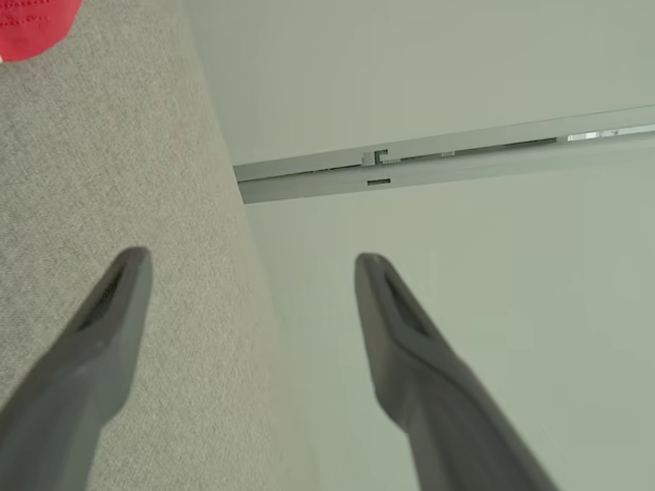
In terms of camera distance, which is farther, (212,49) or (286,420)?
(212,49)

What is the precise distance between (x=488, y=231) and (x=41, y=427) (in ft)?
2.642

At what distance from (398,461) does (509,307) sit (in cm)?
48.0

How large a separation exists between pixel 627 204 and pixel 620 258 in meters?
0.094

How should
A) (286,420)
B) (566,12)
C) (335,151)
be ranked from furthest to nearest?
(335,151)
(566,12)
(286,420)

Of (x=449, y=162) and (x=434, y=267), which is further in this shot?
(x=434, y=267)

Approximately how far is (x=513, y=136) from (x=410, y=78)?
16.3 centimetres

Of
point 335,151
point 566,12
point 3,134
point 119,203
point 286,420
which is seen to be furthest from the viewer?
point 335,151

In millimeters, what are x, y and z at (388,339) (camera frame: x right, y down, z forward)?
(9, 15, 85)

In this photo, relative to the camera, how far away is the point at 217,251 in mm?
353

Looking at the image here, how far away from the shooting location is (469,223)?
0.810 metres

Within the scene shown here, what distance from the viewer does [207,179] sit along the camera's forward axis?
13.62 inches

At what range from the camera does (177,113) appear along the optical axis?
29.9cm

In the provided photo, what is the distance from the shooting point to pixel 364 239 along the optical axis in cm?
83.2

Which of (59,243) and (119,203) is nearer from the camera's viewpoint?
(59,243)

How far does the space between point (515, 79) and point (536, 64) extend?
0.027 m

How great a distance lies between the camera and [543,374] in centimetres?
98.5

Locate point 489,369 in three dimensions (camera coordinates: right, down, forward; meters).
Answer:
(0.285, 0.223, 0.985)

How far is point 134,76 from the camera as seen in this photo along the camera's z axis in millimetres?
247

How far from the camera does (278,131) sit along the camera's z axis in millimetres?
727

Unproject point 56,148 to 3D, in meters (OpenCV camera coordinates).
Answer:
(-0.101, -0.037, 0.178)

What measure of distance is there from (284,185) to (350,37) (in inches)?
9.15

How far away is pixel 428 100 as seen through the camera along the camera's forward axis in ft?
2.292
